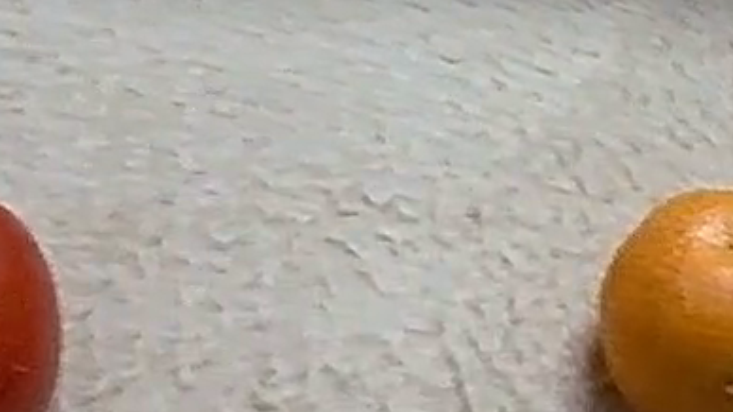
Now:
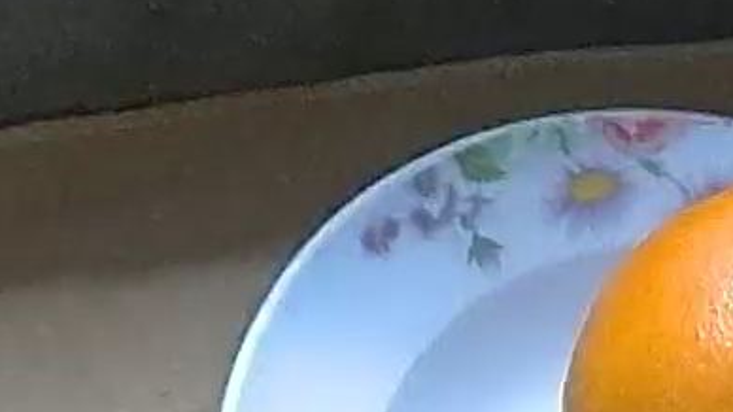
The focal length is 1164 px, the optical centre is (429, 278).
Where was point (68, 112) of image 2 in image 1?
out of view
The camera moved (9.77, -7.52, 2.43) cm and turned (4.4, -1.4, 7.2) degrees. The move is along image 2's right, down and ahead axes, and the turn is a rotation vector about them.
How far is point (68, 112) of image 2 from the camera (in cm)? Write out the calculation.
Same point in image 1: out of view, so can't triangulate
Estimated depth ≈ 21.8 cm
